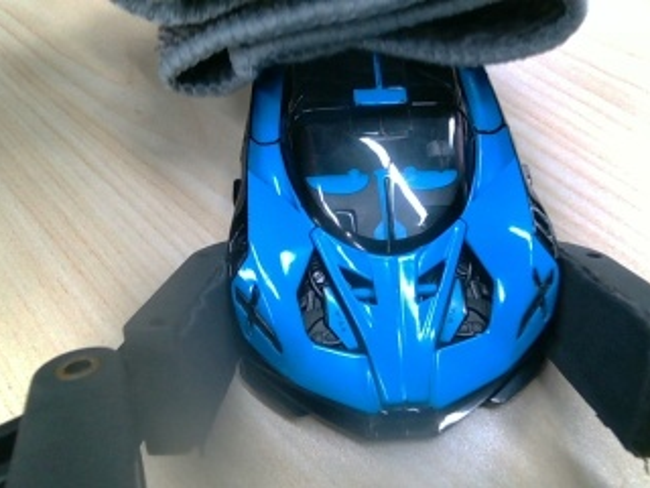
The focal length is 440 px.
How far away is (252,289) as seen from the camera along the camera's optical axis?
77mm

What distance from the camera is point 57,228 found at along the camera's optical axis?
126mm

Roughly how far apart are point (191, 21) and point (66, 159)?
72 mm

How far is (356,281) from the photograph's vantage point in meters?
0.076

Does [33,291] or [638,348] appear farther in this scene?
[33,291]

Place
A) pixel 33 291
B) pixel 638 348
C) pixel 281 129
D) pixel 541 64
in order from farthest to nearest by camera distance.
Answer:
pixel 541 64, pixel 33 291, pixel 281 129, pixel 638 348

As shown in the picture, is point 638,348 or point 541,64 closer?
point 638,348

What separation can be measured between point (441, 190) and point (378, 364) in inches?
1.37

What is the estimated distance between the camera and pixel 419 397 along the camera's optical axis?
8.0 cm

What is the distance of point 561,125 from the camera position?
0.134 meters

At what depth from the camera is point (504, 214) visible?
7.9 cm

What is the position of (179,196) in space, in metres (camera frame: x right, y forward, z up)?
(-0.041, 0.129, 0.014)

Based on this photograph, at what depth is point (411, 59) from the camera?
93 millimetres

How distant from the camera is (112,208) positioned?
0.421 feet

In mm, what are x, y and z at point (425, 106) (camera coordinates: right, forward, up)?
(21, 89, 28)

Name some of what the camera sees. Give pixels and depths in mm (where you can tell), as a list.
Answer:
- grey cloth [360,33]
- blue toy car [391,253]: 77 mm

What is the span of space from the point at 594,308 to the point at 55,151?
0.493 ft

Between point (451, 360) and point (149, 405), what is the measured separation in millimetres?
52
